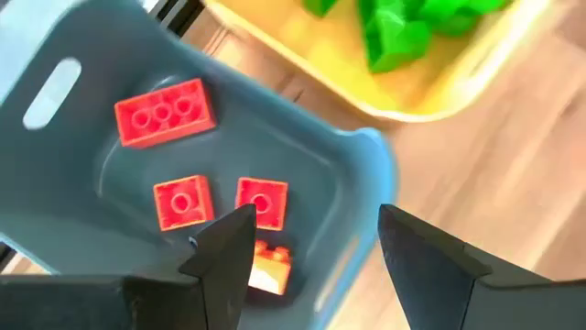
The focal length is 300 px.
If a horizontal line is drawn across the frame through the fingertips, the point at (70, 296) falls below it.
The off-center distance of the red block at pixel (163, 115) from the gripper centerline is 0.11 meters to the left.
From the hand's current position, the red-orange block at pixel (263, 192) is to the left.
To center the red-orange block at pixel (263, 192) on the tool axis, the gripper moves 0.03 meters to the left and 0.03 meters down.
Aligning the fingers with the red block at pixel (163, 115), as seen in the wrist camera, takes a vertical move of 0.02 meters up.
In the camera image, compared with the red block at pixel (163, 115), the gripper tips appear lower.
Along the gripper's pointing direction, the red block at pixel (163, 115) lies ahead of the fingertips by 0.12 meters.
